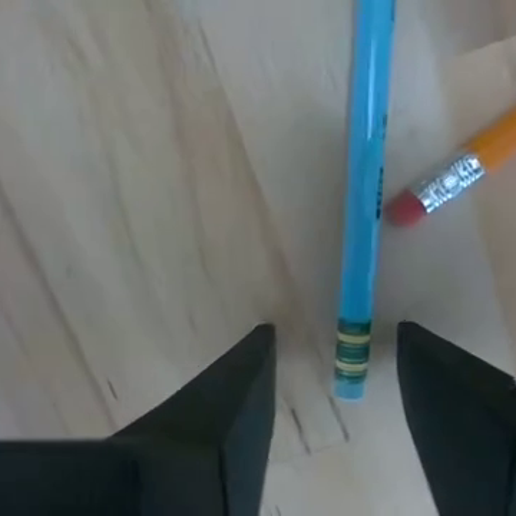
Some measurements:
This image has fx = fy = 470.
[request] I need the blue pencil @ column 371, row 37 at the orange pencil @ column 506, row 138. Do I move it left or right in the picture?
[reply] right
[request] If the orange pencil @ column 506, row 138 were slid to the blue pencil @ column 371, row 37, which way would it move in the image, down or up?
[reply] up
